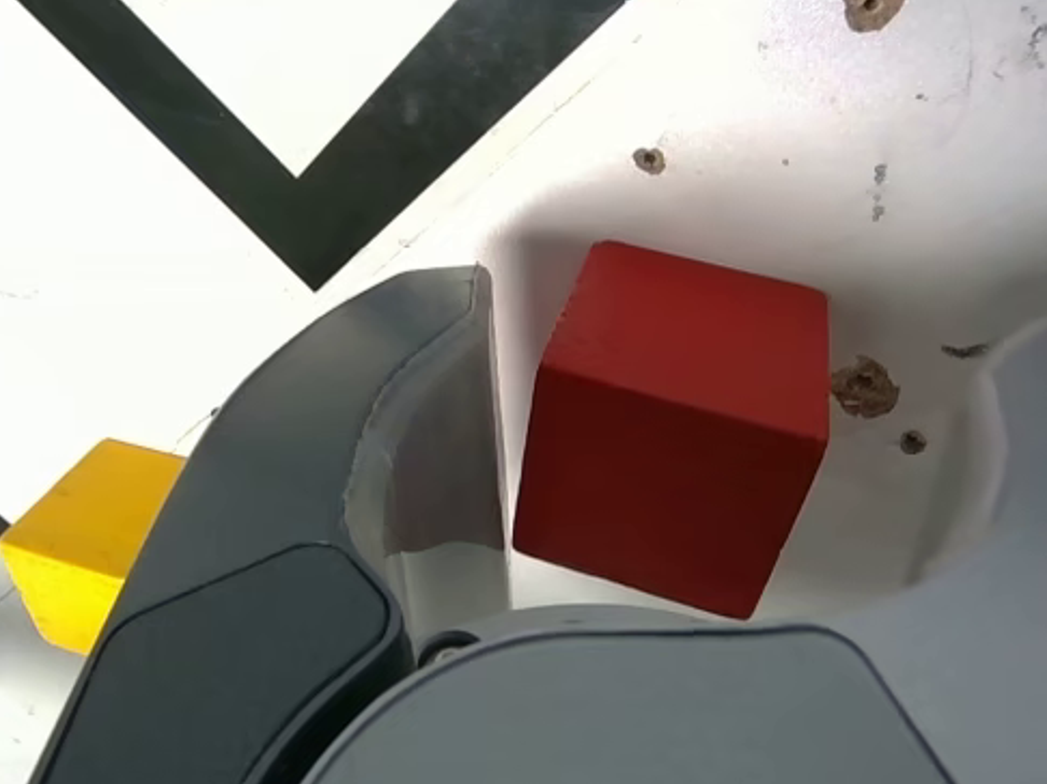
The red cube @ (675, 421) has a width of 4.0 cm.
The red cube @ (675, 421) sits 11.5 cm from the camera.
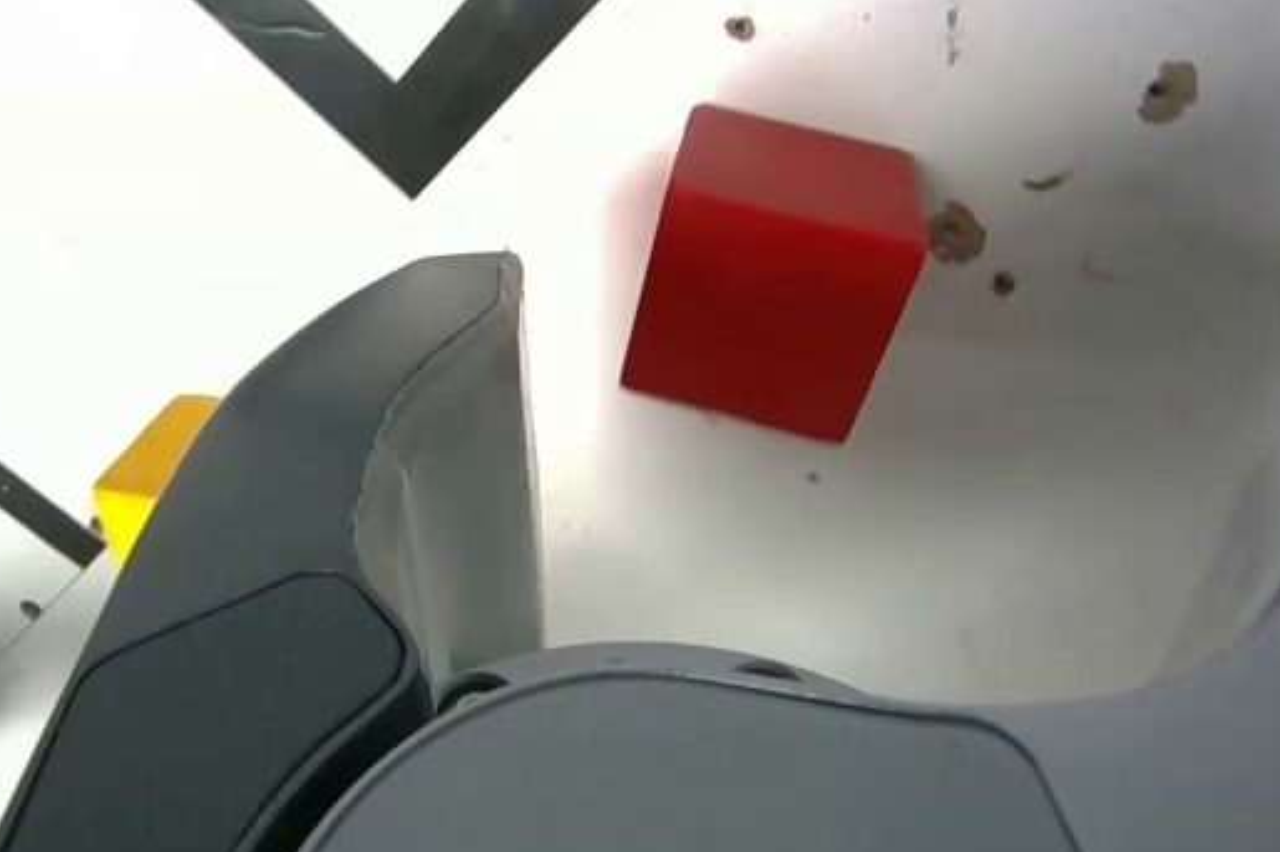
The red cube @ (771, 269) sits 15.1 cm from the camera.
